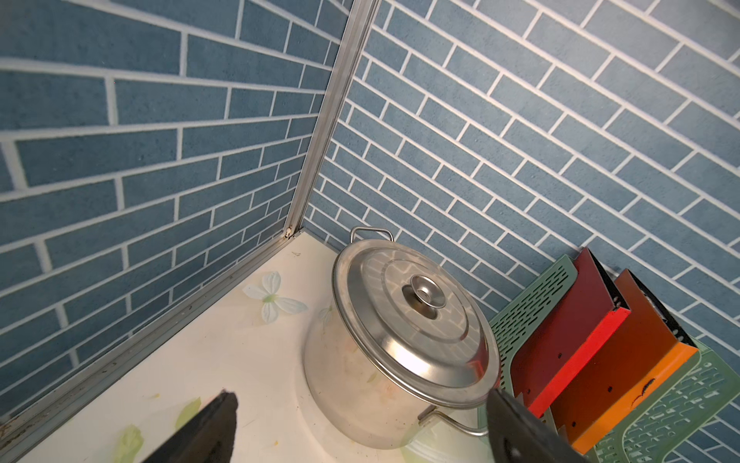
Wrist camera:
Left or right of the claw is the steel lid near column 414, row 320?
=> Right, no doubt.
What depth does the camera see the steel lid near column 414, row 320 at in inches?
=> Around 12.4 in.
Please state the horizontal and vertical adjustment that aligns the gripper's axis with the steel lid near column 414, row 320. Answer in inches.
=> Move 2.5 in right and 5.0 in down.
